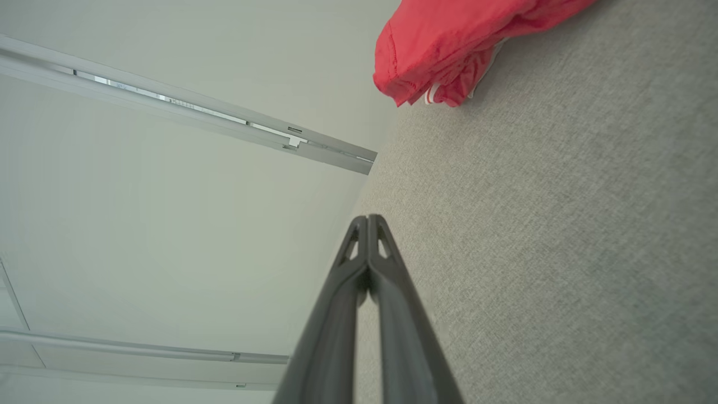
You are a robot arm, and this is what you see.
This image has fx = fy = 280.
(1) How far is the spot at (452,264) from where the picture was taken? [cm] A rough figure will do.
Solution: 20
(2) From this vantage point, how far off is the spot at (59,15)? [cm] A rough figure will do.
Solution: 48
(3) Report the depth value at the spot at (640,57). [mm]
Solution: 121
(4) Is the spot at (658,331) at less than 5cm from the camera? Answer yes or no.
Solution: no
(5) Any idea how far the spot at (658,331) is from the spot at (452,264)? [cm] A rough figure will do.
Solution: 11
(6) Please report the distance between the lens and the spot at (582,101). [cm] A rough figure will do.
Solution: 14
